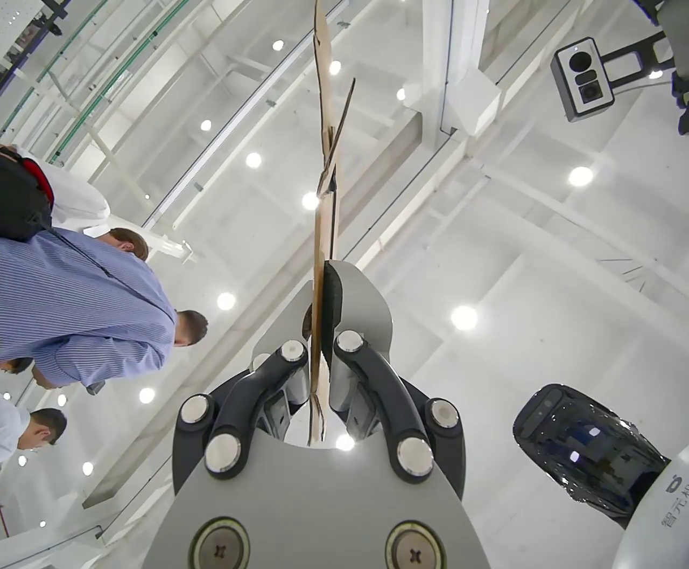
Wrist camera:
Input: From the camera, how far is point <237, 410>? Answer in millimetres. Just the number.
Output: 67
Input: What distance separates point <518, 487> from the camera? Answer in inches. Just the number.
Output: 120.4
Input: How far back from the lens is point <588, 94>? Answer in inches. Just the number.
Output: 8.5
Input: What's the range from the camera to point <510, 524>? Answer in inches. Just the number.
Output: 118.9
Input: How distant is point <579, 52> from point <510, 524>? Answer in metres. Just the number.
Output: 4.953
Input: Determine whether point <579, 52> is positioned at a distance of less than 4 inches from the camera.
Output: no
